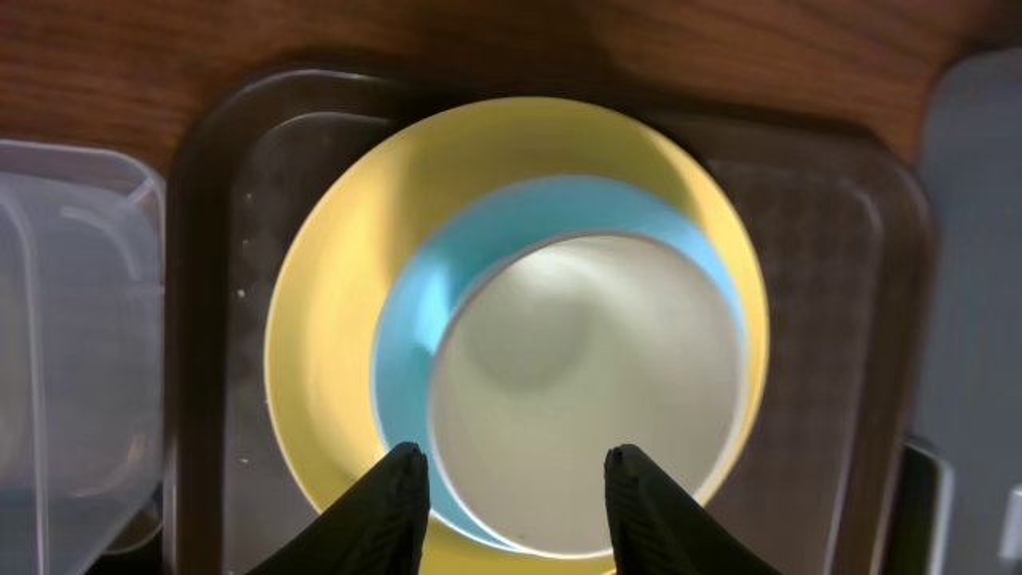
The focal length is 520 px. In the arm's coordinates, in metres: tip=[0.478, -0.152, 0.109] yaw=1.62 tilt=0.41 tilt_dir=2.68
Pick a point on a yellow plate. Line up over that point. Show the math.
Yellow plate: pixel (499, 142)
Going straight down, the gripper lands at: (453, 346)
Error right in the image ≈ 0.016 m
Error up in the image ≈ 0.075 m
Image right, in the arm's axes = (cos(yaw), sin(yaw)) = (cos(1.62), sin(1.62)) = (-0.049, 0.999)
Image up, in the arm's axes = (-sin(yaw), cos(yaw)) = (-0.999, -0.049)
Move = error right × image right + error up × image up = 0.016 × (-0.049, 0.999) + 0.075 × (-0.999, -0.049) = (-0.076, 0.012) m
Target = tip + move = (0.478, -0.152) + (-0.076, 0.012) = (0.402, -0.140) m
Distance to move = √((-0.076)² + 0.012²) = 0.077 m
Lined up already (within 0.02 m)? 0.077 ≥ 0.02, so no
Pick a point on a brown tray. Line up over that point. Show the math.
Brown tray: pixel (824, 197)
Going straight down, the gripper lands at: (453, 346)
Error right in the image ≈ 0.161 m
Error up in the image ≈ 0.061 m
Image right, in the arm's axes = (cos(yaw), sin(yaw)) = (cos(1.62), sin(1.62)) = (-0.049, 0.999)
Image up, in the arm's axes = (-sin(yaw), cos(yaw)) = (-0.999, -0.049)
Move = error right × image right + error up × image up = 0.161 × (-0.049, 0.999) + 0.061 × (-0.999, -0.049) = (-0.069, 0.158) m
Target = tip + move = (0.478, -0.152) + (-0.069, 0.158) = (0.409, 0.006) m
Distance to move = √((-0.069)² + 0.158²) = 0.172 m
Lined up already (within 0.02 m)? 0.172 ≥ 0.02, so no
